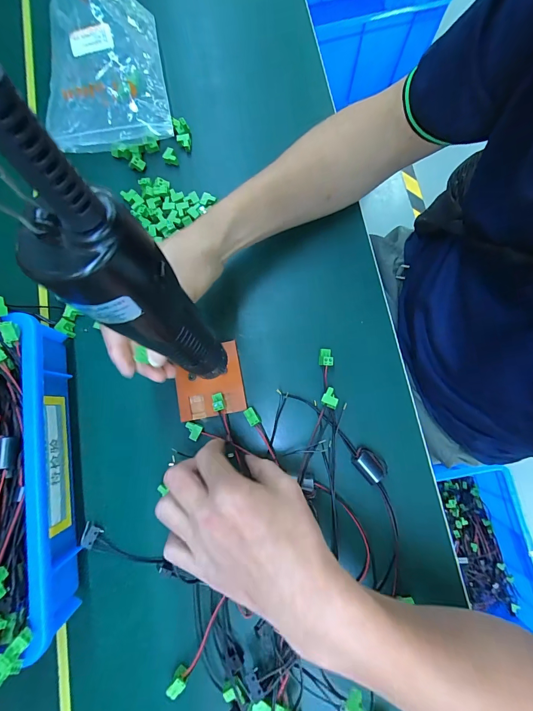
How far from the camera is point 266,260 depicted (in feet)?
1.223

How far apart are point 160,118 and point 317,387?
372mm

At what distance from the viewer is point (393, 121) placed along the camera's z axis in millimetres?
310

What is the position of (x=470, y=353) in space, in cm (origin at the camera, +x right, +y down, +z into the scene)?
(21.6, -0.3, 36.0)

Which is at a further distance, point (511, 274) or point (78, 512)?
point (78, 512)

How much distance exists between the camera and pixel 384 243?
1.622 ft

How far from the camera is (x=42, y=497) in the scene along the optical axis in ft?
1.030

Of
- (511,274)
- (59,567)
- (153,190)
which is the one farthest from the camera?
(153,190)

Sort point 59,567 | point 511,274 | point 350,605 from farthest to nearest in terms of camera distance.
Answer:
1. point 59,567
2. point 511,274
3. point 350,605

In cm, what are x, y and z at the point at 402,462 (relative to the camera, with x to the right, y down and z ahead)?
(14.4, 11.1, 36.2)

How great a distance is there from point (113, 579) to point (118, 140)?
49.3 cm

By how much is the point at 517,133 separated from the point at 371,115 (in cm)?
13.1

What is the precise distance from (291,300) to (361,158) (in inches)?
6.24

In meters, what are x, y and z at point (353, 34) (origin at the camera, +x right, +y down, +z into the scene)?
(0.203, -0.746, 0.737)

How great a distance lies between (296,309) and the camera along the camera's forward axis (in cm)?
38.1

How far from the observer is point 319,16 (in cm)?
96.2

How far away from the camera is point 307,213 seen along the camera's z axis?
0.346 m

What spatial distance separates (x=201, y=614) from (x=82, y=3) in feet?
2.322

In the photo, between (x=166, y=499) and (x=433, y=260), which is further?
(x=433, y=260)

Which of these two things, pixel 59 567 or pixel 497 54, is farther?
pixel 59 567

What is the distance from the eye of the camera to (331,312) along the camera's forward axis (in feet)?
1.251

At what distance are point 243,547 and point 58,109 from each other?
529 mm

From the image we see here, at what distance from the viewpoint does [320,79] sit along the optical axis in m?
0.665
